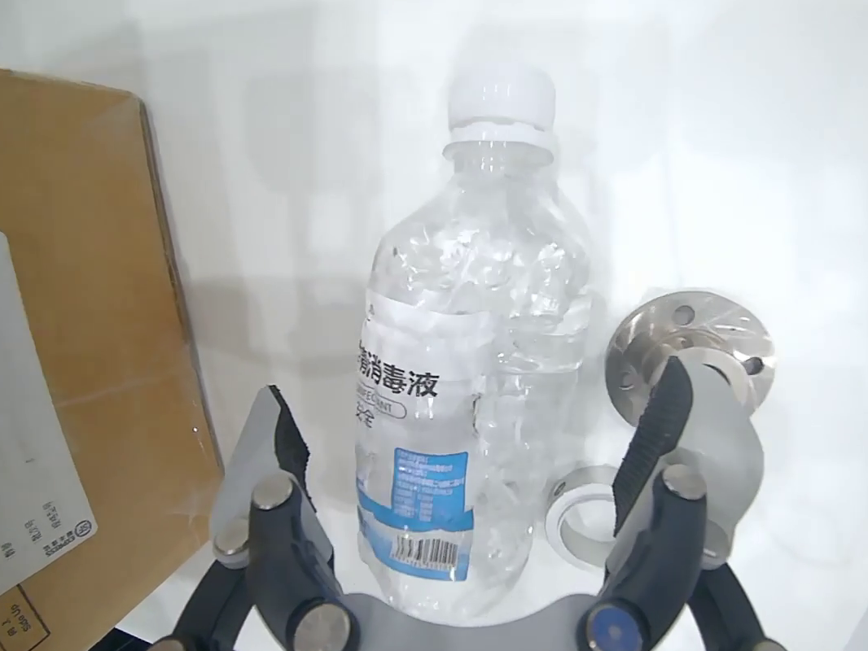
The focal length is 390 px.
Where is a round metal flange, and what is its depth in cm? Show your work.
Position in the image: (703, 326)
Opposite edges: (606, 364), (772, 344)
Size in the image = √((772 − 606)² + (364 − 344)²) = 167 px
Physical size ≈ 5.7 cm
Depth = focal length × physical size / size in the image = 390 × 5.7 / 167 = 13.3 cm
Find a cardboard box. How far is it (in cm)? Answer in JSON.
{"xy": [65, 165], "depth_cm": 13.9}
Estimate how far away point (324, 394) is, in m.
0.195
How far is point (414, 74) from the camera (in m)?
0.136
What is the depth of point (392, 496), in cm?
12.1
